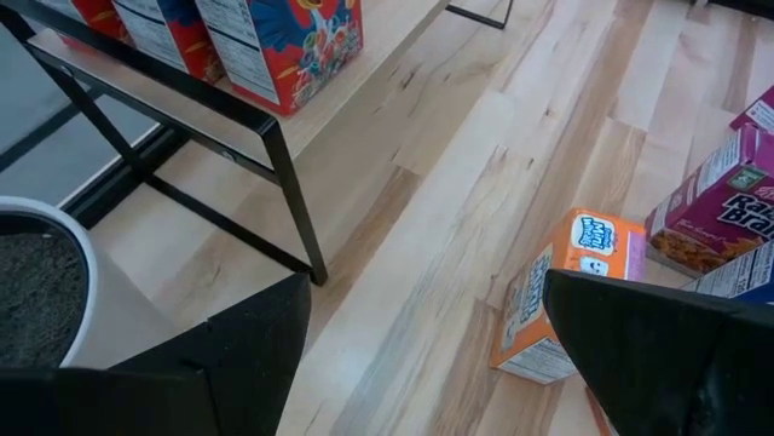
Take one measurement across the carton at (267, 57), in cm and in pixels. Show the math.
Physical size ≈ 7.1 cm
Edge pixels: (220, 57), (352, 57)
Size in pixels = 352 − 220 = 132 px
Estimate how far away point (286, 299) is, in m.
0.089
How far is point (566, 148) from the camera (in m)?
0.400
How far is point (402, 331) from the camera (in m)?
0.304
